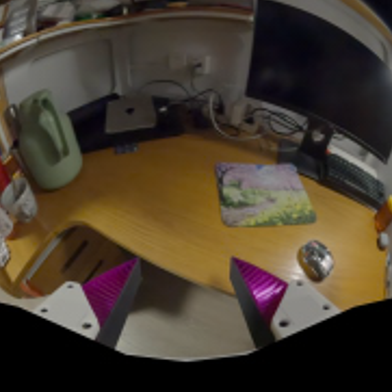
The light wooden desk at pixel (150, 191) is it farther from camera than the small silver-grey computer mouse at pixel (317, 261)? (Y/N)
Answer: Y
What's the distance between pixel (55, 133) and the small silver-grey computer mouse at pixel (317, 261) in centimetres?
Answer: 61.1 centimeters
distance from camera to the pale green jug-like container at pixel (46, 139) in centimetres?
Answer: 31.1 centimeters
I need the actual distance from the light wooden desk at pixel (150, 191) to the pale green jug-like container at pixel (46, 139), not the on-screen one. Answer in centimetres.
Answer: 29.0 centimeters
